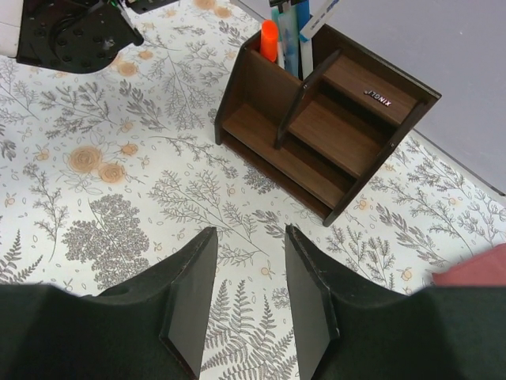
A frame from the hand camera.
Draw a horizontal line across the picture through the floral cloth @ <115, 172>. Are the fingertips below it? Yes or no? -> Yes
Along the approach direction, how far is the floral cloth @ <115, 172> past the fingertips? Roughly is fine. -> 19 cm
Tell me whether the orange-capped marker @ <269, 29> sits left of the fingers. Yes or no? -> No
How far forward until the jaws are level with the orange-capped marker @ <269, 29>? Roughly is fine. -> 24 cm
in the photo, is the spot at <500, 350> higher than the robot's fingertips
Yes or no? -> No
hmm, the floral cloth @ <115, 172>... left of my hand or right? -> Left
